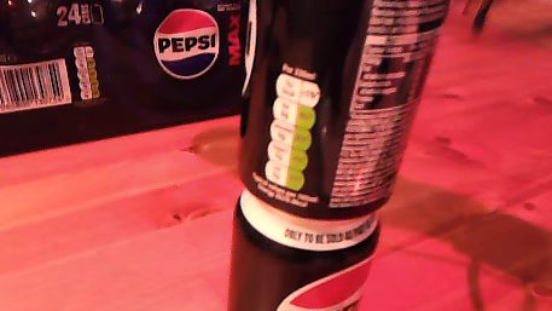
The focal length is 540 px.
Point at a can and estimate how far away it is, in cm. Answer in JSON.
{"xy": [349, 7], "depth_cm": 15.3}
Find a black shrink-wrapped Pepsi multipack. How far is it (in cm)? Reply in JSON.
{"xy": [51, 38], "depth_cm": 40.4}
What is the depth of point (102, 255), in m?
0.35
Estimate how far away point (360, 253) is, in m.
0.22
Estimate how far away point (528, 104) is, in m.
0.61
